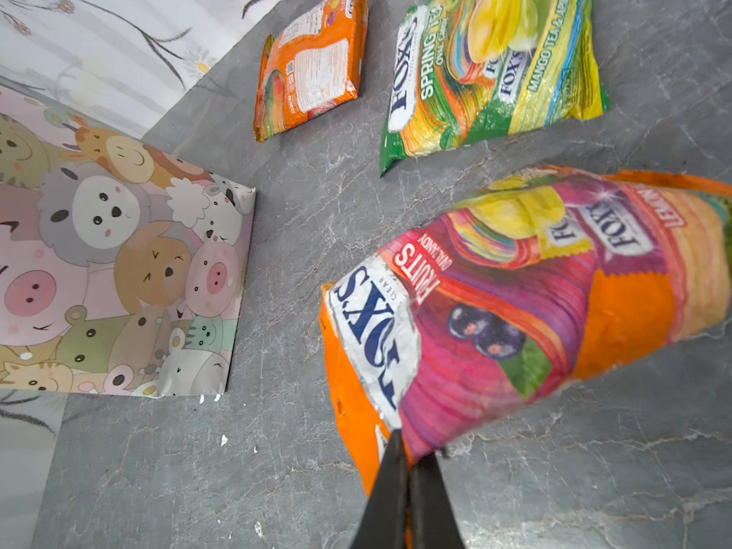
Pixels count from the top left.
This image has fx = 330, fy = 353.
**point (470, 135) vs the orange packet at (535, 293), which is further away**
Point (470, 135).

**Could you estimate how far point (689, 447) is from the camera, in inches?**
4.8 inches.

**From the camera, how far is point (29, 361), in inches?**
9.8 inches.

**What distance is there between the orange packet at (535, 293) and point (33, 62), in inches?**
36.4 inches.

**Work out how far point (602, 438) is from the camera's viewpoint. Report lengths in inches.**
5.6 inches.

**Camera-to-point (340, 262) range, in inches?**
11.1 inches.

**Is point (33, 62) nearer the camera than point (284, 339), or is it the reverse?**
Point (284, 339).

